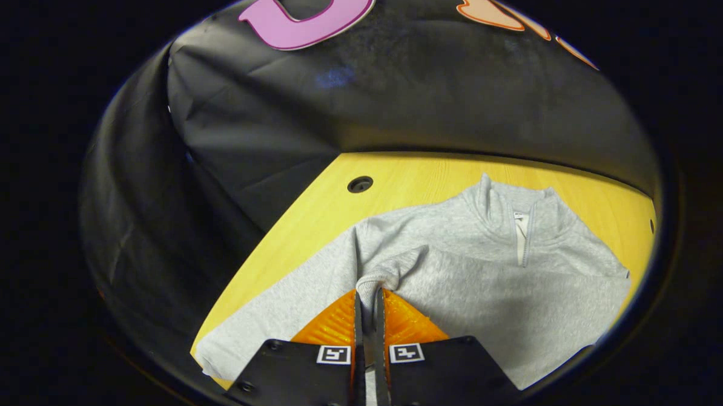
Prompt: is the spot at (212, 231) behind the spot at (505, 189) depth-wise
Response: yes

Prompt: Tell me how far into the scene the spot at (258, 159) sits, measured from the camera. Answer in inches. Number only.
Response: 19.2

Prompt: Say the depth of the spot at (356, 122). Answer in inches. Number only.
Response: 15.0

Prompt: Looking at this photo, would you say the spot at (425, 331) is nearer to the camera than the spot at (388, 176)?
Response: yes

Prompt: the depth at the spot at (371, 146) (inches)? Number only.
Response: 17.3

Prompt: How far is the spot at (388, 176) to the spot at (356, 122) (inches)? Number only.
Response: 5.9

